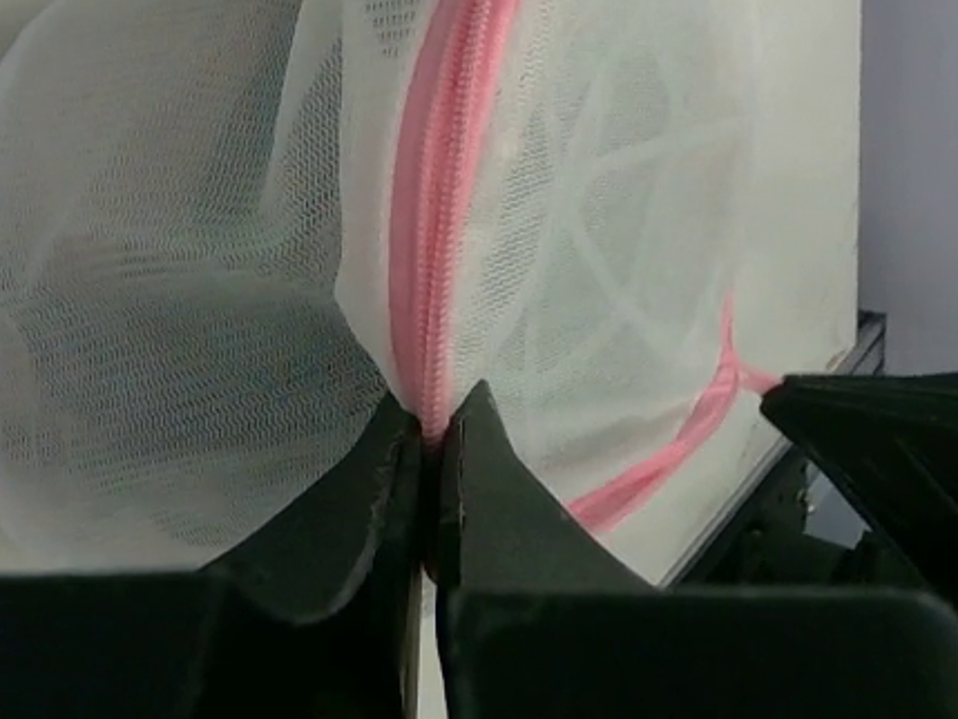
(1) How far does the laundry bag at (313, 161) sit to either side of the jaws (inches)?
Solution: I'd say 0.9in to the left.
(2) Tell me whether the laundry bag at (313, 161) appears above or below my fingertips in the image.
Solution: The laundry bag at (313, 161) appears above the fingertips in the image.
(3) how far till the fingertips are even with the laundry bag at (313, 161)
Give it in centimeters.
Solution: Looks like 2.6cm.
